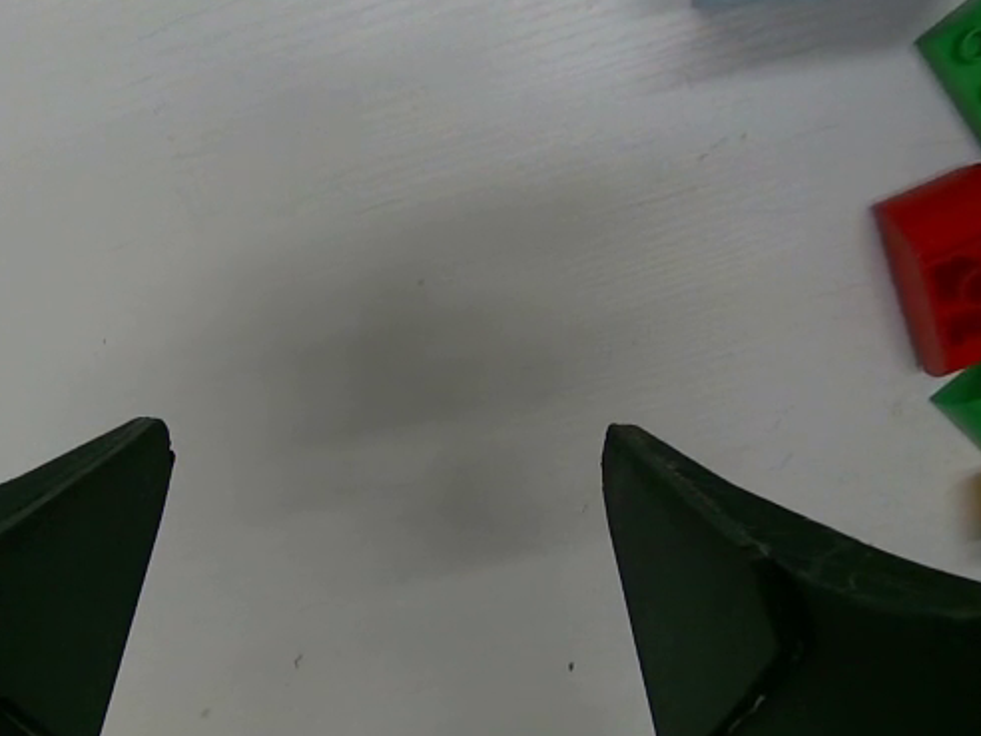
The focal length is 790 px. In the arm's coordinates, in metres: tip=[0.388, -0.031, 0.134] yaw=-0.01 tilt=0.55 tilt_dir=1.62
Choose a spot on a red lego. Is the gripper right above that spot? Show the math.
Red lego: at (958, 230)
Going straight down, the gripper lands at: (409, 282)
Error right in the picture ~ 0.164 m
Error up in the picture ~ 0.024 m
Picture right, in the arm's axes = (cos(yaw), sin(yaw)) = (cos(-0.01), sin(-0.01)) = (1.000, -0.010)
Picture up, in the arm's axes = (-sin(yaw), cos(yaw)) = (0.010, 1.000)
Move = error right * picture right + error up * picture up = 0.164 * (1.000, -0.010) + 0.024 * (0.010, 1.000) = (0.164, 0.022) m
Goal = tip + move = (0.388, -0.031) + (0.164, 0.022) = (0.552, -0.009) m
Distance to move = sqrt(0.164**2 + 0.022**2) = 0.165 m
Lined up (within 0.02 m)? 0.165 >= 0.02, so no
